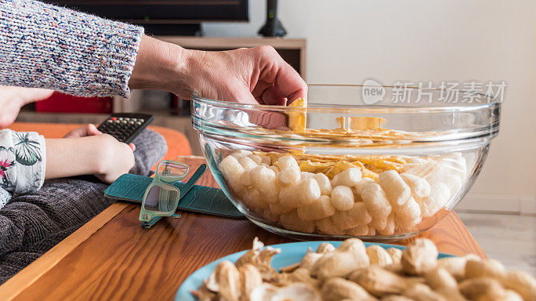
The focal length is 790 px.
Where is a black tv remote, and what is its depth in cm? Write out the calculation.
Position in the image: (125, 125)
Endpoints: (99, 130), (152, 120)
Apparent size = sqrt((152 - 99)^2 + (130 - 120)^2) = 54 px
Actual size ≈ 7.1 cm
Depth = focal length * actual size / apparent size = 790 * 7.1 / 54 = 103.9 cm
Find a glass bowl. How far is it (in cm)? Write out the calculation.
Position in the image: (349, 157)
Endpoints: (208, 165), (486, 153)
Apparent size = sqrt((486 - 208)^2 + (165 - 153)^2) = 278 px
Actual size ≈ 21.1 cm
Depth = focal length * actual size / apparent size = 790 * 21.1 / 278 = 60.0 cm
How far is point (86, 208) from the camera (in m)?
0.79
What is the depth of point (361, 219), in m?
0.58
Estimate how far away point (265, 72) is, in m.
0.76
